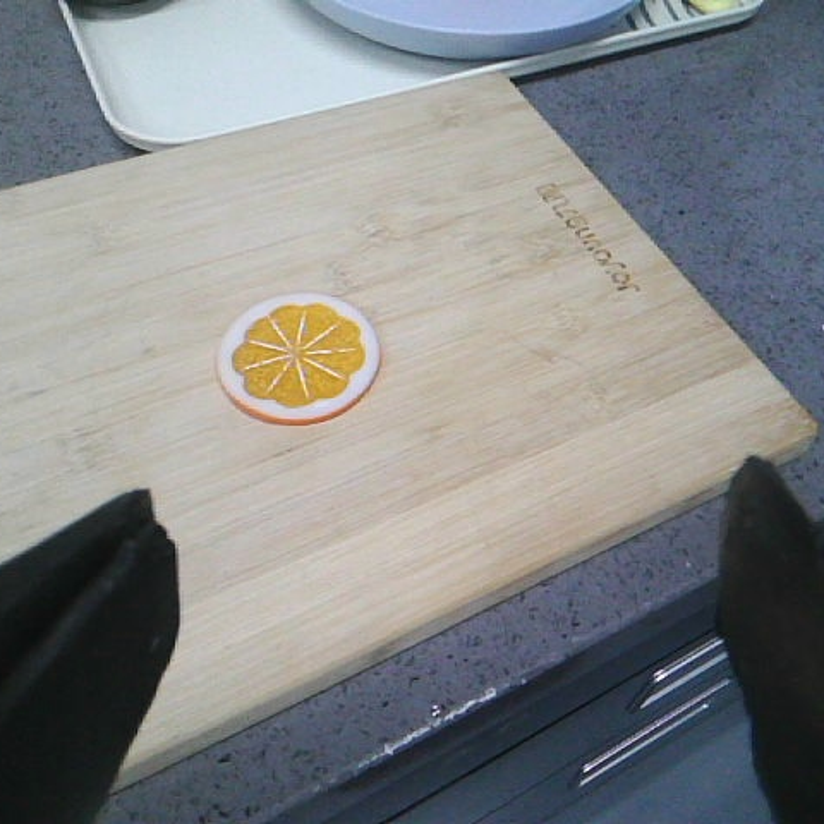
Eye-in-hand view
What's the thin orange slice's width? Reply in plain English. roughly 2.2 inches
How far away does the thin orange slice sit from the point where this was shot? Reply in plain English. 11.9 inches.
